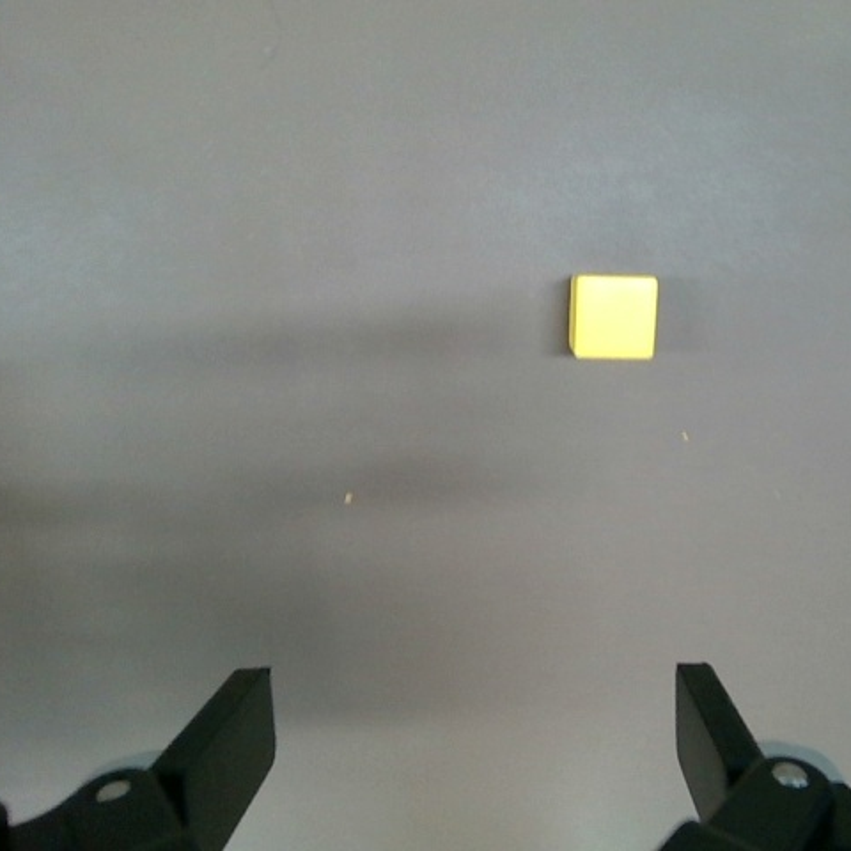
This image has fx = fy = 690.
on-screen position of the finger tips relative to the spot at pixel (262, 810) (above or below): above
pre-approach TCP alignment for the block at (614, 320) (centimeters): 7.0 right / 9.5 up
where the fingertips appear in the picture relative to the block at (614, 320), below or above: below
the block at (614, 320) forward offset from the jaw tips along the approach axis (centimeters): 26.3
